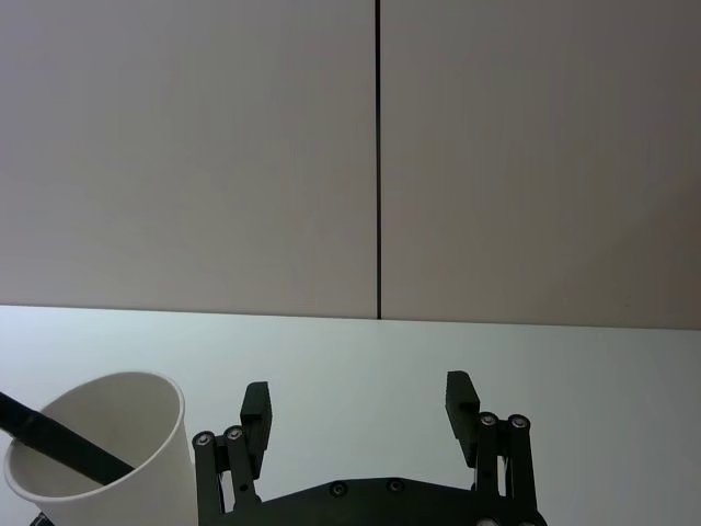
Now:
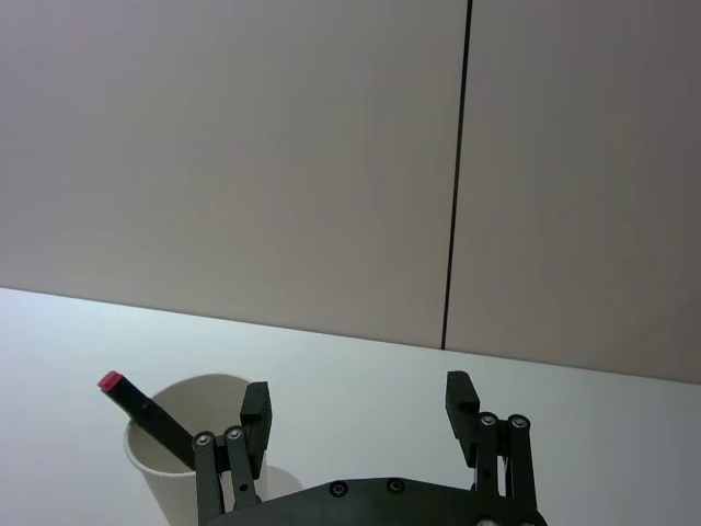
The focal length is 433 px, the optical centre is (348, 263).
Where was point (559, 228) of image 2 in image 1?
[483, 185]
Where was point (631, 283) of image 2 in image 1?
[554, 235]
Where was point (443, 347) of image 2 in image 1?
[379, 317]
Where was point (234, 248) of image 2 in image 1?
[145, 231]
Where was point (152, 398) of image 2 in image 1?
[41, 410]
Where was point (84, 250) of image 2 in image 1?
out of view
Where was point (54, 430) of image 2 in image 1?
out of view
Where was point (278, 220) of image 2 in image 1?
[191, 197]
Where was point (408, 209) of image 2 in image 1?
[330, 175]
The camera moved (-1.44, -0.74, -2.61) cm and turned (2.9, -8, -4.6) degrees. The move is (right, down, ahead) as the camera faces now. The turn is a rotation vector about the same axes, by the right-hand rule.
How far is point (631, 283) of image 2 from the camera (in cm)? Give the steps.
In image 1: (554, 235)
Lens distortion: small
Without the rotation = (554, 235) rotated by (-2.9, 8, 4.6) degrees = (635, 276)
Disparity in y = 276 − 283 = -7 px, too small to triangulate
Depth by eye ≈ 42.0 cm
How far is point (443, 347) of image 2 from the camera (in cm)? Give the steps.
In image 1: (379, 317)
Lens distortion: small
Without the rotation = (379, 317) rotated by (-2.9, 8, 4.6) degrees = (436, 346)
Disparity in x = 436 − 443 = -7 px, too small to triangulate
Depth by eye ≈ 51.9 cm
